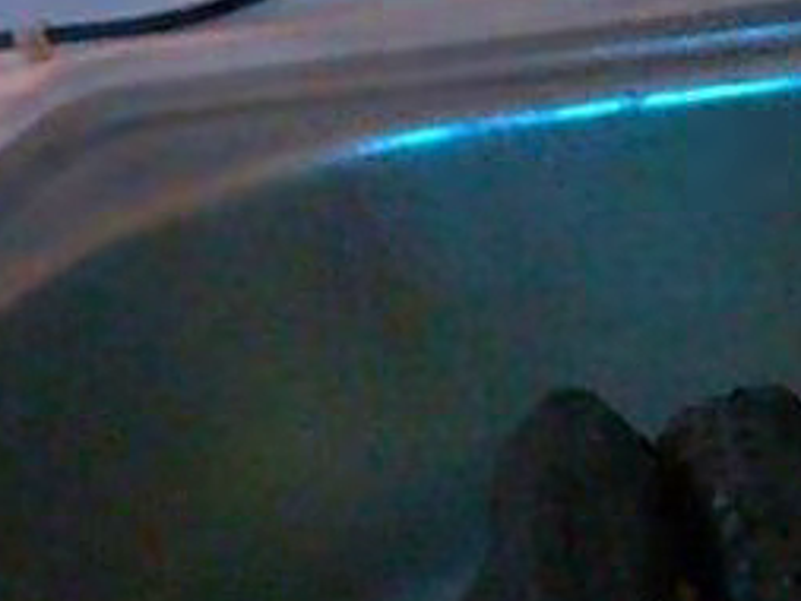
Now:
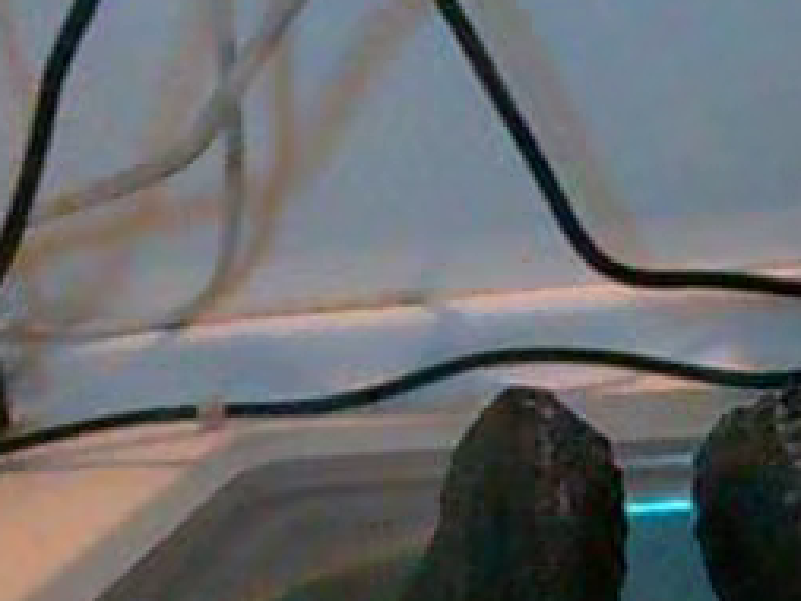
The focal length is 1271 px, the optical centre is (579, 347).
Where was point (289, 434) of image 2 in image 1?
[127, 58]
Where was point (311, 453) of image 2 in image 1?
[149, 78]
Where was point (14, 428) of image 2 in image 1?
out of view
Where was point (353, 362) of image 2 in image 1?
out of view
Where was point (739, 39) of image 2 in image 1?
out of view
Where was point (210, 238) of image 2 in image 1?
out of view
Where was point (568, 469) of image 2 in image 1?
on the gripper
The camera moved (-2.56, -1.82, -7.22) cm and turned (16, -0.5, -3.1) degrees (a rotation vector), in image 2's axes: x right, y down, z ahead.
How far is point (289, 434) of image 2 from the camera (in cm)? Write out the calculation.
Same point in image 1: (127, 58)
Lens distortion: small
Corrected for the turn = (127, 58) rotated by (-16, 0.5, 3.1) degrees = (157, 395)
Shift in x = 157 - 289 = -132 px
Pixels from centre = 157 - 579 = -422 px
Depth = (focal length * move right - pixels from centre * move ahead) / shift = (1271 * (-2.56) - (-422) * (-7.22)) / (-132) = (-3253.76 - 3046.84) / (-132) = -6300.6 / (-132) = 47.7 cm
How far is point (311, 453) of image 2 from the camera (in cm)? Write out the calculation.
Same point in image 1: (149, 78)
Lens distortion: small
Corrected for the turn = (149, 78) rotated by (-16, 0.5, 3.1) degrees = (176, 415)
Shift in x = 176 - 311 = -135 px
Pixels from centre = 176 - 579 = -403 px
Depth = (focal length * move right - pixels from centre * move ahead) / shift = (1271 * (-2.56) - (-403) * (-7.22)) / (-135) = (-3253.76 - 2909.66) / (-135) = -6163.42 / (-135) = 45.7 cm
